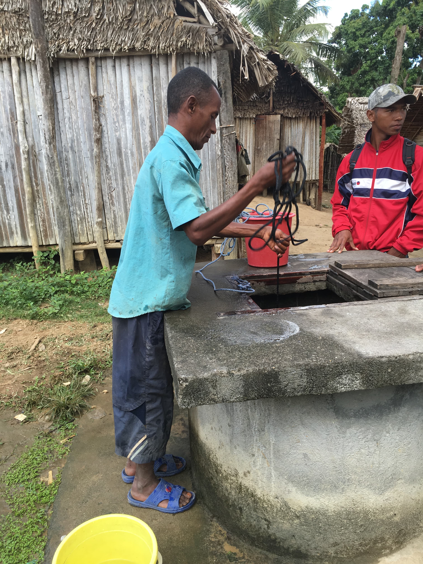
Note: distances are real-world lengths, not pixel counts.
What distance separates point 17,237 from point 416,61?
19406 millimetres

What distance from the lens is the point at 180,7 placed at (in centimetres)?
482

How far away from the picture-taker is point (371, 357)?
141 centimetres

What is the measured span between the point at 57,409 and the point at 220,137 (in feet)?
12.1

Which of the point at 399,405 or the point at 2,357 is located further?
the point at 2,357

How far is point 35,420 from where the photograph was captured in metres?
2.91

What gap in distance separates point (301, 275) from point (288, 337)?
103cm

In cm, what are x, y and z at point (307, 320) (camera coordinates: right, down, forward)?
(42, 17, 181)

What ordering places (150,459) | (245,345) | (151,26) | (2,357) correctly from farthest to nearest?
(151,26)
(2,357)
(150,459)
(245,345)

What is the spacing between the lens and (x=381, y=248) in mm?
3076

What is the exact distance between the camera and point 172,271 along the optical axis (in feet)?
5.98

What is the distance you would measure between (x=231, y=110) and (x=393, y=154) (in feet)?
8.75

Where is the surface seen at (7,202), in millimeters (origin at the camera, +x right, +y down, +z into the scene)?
(-2782, -1078, 5578)

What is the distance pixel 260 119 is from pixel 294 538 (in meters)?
12.1

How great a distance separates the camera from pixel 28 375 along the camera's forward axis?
11.5 feet

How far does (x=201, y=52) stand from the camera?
4895mm

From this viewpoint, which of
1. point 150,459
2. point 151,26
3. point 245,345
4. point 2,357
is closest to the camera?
point 245,345

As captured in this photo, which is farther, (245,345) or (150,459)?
(150,459)

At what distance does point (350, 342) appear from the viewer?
1.55 metres

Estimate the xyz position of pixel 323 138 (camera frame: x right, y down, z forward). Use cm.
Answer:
(346, -442, 1260)

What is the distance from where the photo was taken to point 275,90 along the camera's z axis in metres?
12.1

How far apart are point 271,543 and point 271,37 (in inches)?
730
